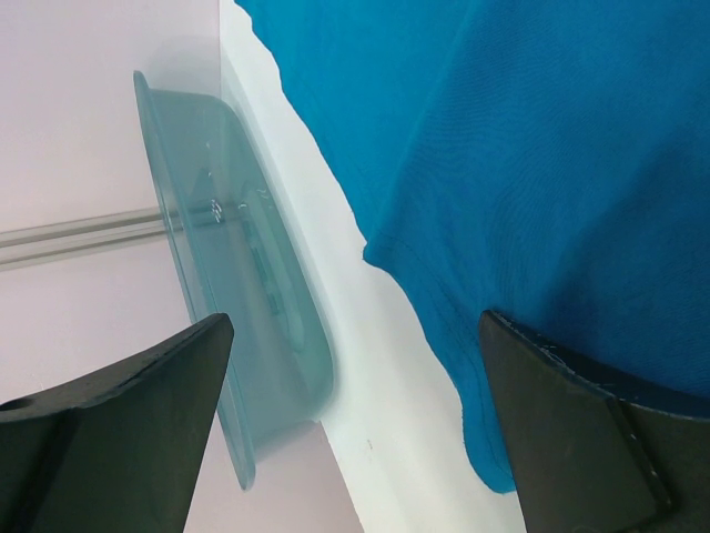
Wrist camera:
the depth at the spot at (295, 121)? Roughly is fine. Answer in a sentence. By my estimate, the spot at (295, 121) is 28 cm from the camera.
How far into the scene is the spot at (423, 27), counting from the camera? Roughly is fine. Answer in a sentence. The range from the camera to the spot at (423, 27) is 14 cm.
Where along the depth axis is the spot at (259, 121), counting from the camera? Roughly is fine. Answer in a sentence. The spot at (259, 121) lies at roughly 35 cm from the camera.
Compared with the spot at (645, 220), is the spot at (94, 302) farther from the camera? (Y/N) Y
